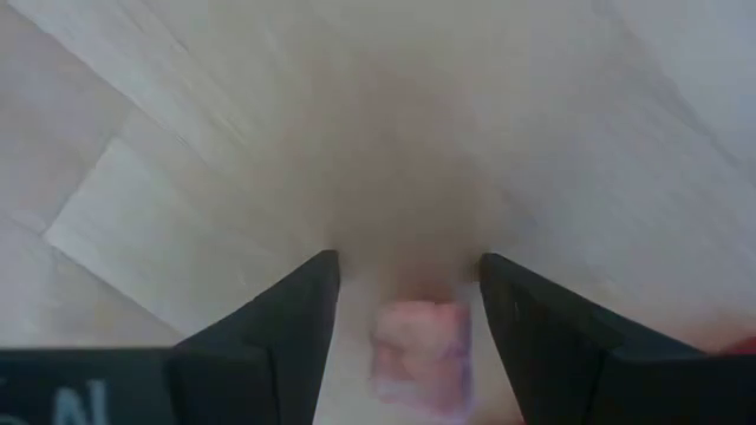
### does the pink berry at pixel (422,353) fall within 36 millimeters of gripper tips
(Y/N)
Y

